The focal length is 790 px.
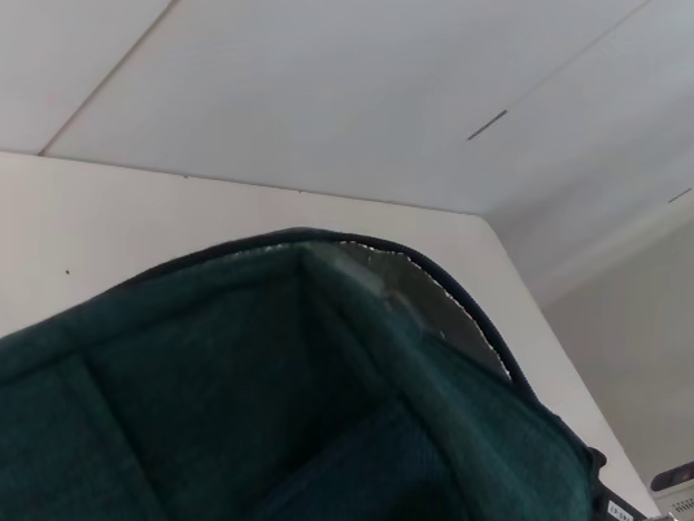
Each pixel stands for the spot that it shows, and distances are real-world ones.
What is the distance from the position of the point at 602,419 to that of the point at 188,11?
2.273 ft

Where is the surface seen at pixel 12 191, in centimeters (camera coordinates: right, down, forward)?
(-18.5, -3.9, 43.6)

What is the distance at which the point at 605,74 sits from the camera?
28.58 inches

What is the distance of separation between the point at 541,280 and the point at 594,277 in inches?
11.00

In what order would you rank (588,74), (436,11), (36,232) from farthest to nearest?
1. (588,74)
2. (436,11)
3. (36,232)

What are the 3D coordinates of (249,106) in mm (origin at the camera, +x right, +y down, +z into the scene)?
(-63, -100, 513)

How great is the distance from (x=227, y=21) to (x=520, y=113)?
0.373m

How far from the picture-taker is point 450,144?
71.7 cm

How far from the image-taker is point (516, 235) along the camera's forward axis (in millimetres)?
1128

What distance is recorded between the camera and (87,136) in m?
0.467

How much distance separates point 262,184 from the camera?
24.63 inches

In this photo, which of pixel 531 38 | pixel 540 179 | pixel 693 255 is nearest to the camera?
pixel 531 38

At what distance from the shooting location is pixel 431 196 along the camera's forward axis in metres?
0.822

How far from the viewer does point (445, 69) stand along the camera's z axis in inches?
22.93

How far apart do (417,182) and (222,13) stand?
37.7cm

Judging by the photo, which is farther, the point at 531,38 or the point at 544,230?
the point at 544,230

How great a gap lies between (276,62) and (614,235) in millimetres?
1088

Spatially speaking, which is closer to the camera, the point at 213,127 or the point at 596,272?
the point at 213,127

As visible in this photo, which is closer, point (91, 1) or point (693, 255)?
point (91, 1)

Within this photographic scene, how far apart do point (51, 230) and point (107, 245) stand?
36 millimetres

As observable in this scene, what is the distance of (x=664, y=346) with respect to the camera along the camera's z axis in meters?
1.706

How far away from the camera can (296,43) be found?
0.471 meters

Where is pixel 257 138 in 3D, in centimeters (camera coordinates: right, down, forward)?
(-6.3, -8.6, 55.4)
